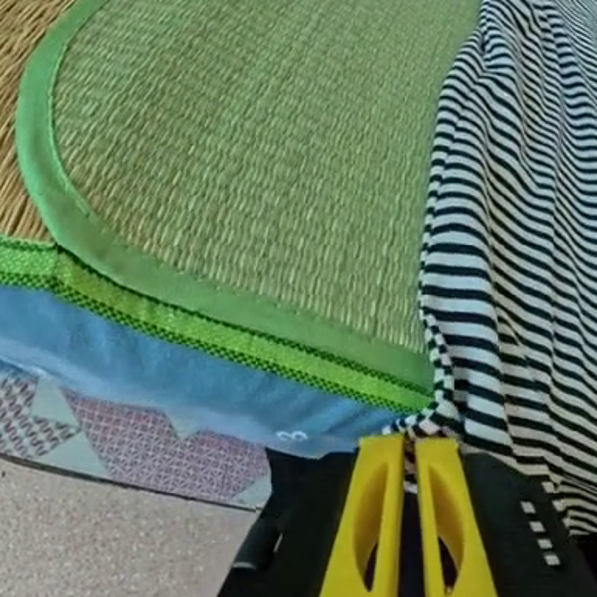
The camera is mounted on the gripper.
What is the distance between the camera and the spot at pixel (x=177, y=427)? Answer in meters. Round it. ~0.85 m
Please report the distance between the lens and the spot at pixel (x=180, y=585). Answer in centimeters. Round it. ~77 cm
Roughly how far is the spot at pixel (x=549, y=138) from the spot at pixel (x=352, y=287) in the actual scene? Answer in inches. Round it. ~11 in
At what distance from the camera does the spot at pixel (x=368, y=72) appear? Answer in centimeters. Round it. ~30 cm
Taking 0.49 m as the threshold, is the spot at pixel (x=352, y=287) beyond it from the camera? nope
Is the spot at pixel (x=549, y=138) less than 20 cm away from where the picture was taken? nope
